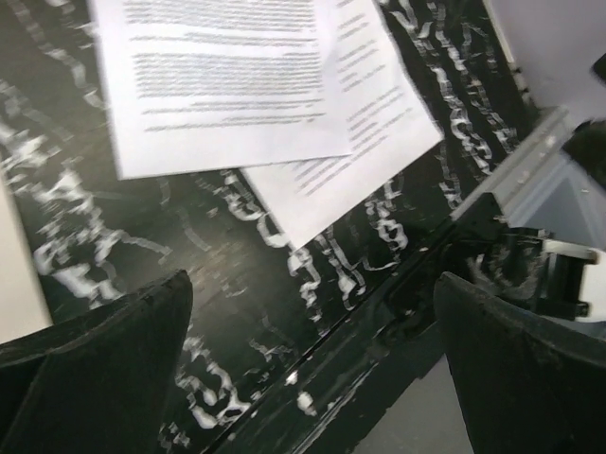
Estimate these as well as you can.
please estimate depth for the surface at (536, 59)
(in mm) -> approx. 533 mm
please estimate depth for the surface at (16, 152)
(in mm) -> approx. 287 mm
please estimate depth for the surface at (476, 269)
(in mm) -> approx. 403 mm
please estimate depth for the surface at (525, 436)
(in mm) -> approx. 83 mm
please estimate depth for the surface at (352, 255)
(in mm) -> approx. 415 mm
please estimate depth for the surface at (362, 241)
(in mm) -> approx. 419 mm
